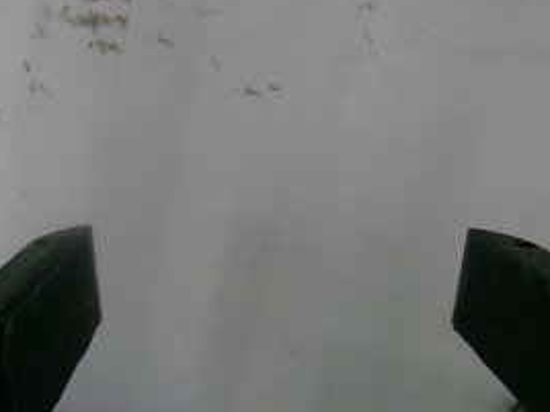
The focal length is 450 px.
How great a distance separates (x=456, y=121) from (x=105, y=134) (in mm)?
158

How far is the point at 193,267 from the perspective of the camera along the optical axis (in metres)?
0.212

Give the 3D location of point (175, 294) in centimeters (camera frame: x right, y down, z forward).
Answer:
(-4.9, 4.3, 21.4)

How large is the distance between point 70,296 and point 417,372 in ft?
0.632

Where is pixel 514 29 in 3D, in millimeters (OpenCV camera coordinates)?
(101, -75, 201)

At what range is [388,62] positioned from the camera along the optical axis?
20.1 cm

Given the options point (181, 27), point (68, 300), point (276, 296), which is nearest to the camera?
point (68, 300)

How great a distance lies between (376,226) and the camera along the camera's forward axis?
8.35 inches

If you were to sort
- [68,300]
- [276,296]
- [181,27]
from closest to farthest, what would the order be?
[68,300] → [181,27] → [276,296]

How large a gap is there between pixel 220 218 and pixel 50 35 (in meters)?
0.113

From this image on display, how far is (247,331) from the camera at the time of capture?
0.716ft

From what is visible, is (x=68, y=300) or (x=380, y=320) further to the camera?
(x=380, y=320)

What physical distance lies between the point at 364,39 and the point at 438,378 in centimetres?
16.5

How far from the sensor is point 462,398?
22.8cm

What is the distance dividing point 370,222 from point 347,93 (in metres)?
0.059

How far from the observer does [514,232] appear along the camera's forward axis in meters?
0.216

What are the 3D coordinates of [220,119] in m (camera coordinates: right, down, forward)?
(-0.025, -0.039, 0.201)

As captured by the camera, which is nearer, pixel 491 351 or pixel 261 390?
pixel 491 351

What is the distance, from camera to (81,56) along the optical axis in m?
0.195

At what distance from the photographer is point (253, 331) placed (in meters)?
0.218

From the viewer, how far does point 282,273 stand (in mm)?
214

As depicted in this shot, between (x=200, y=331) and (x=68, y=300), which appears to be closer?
(x=68, y=300)

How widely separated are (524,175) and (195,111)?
15.0 centimetres
